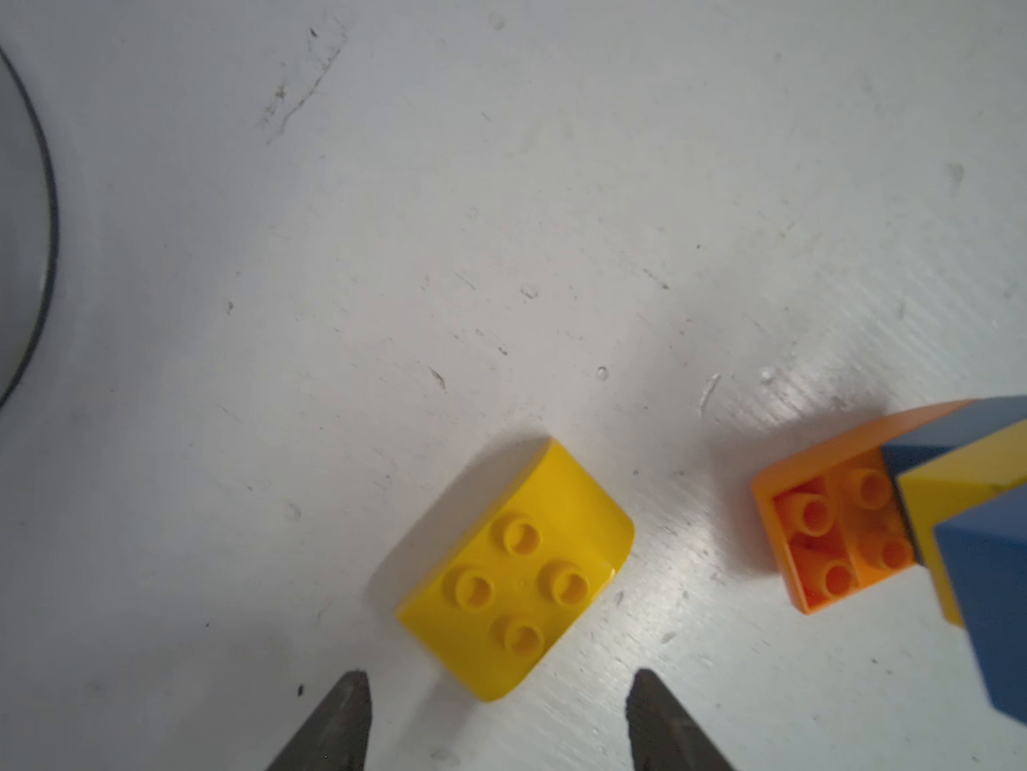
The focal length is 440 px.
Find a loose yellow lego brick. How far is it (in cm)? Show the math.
Pixel: (519, 574)
Edge pixels: (442, 663), (601, 488)
Size in pixels = √((601 − 442)² + (663 − 488)²) = 236 px
Actual size ≈ 5.6 cm
Distance = focal length × actual size / size in pixels = 440 × 5.6 / 236 = 10.4 cm
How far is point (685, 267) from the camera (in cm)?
12.7
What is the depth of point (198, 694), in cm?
12.3
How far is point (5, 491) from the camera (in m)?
0.119
